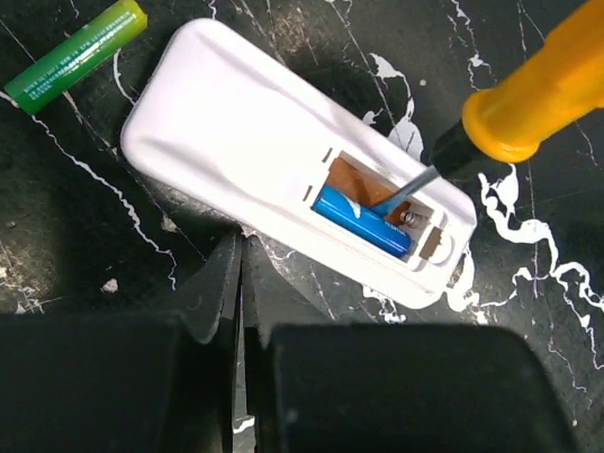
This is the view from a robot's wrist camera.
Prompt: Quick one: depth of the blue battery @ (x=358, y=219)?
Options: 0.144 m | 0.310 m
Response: 0.144 m

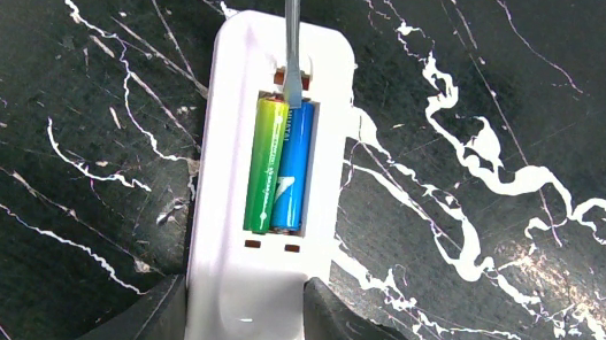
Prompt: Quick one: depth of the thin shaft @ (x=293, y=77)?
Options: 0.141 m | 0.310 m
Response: 0.141 m

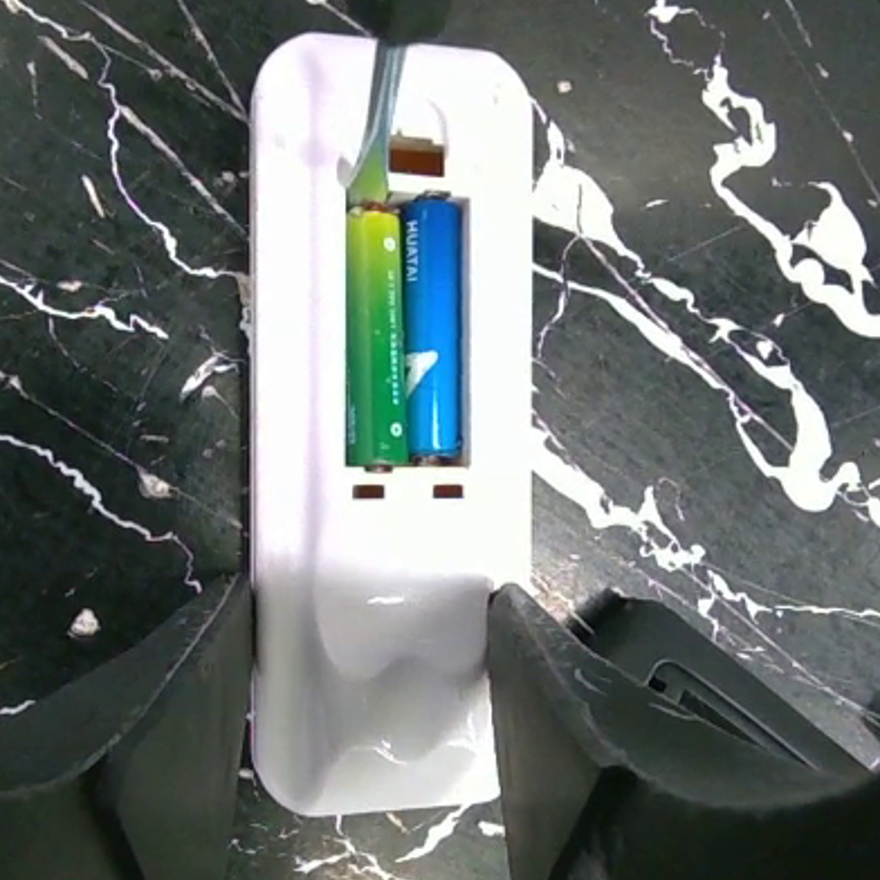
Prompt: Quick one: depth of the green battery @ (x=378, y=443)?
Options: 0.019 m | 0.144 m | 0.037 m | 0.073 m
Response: 0.144 m

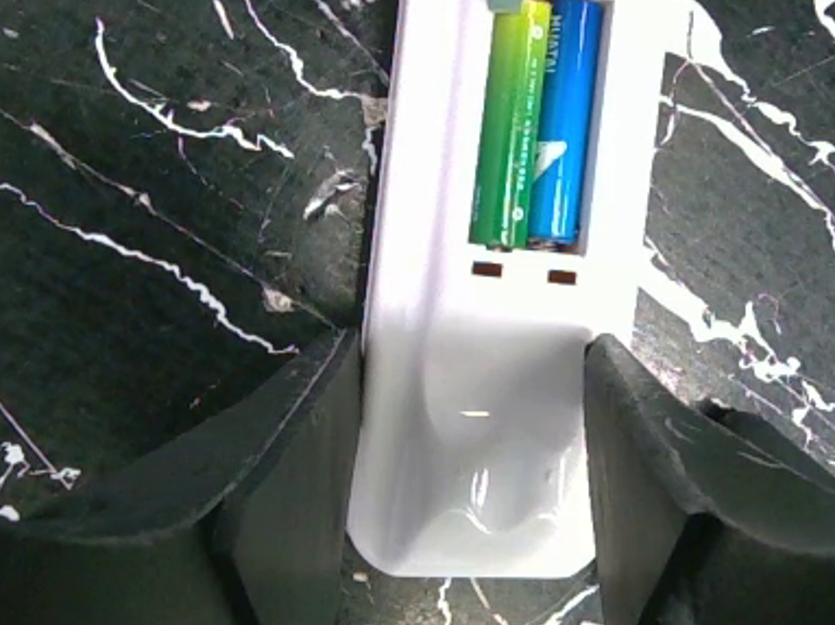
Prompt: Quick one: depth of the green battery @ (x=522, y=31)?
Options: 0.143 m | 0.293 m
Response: 0.143 m

